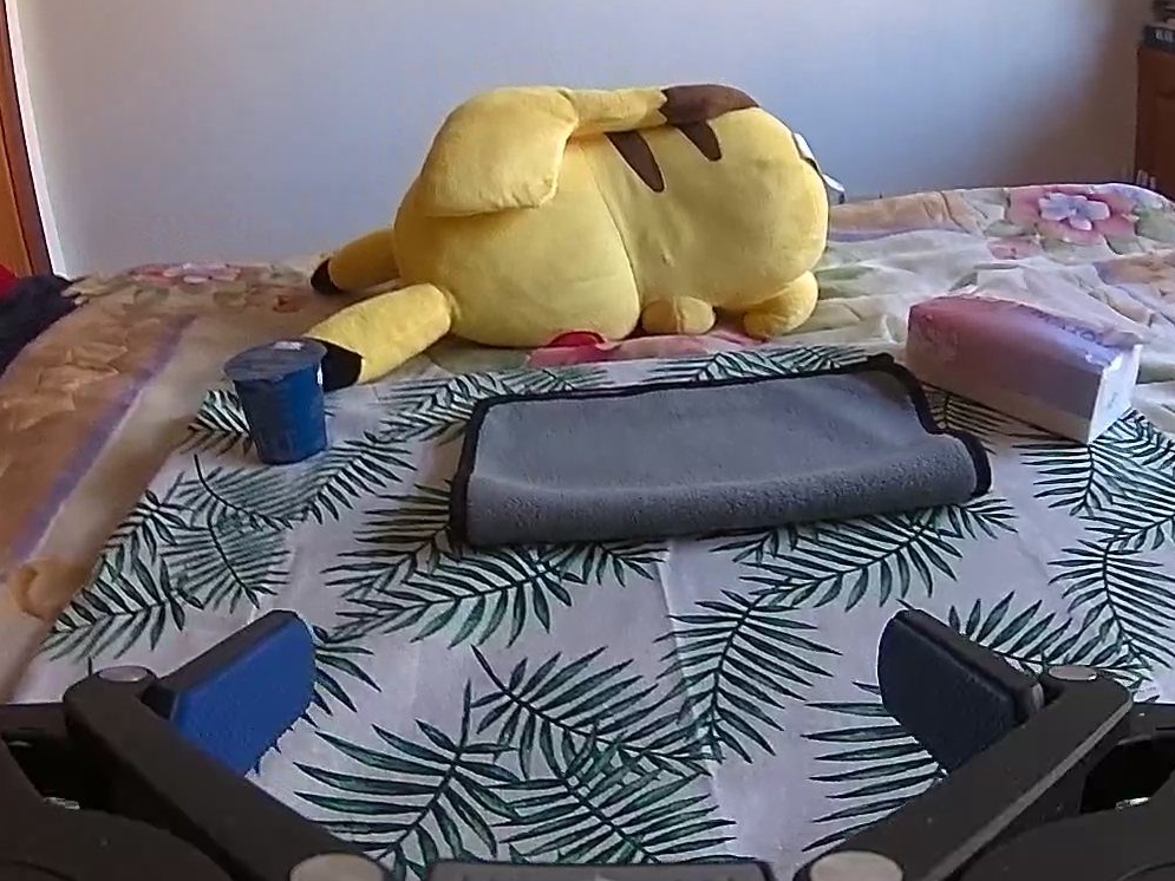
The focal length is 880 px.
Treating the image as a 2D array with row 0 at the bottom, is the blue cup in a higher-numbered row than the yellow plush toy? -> no
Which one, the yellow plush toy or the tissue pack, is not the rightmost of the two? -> the yellow plush toy
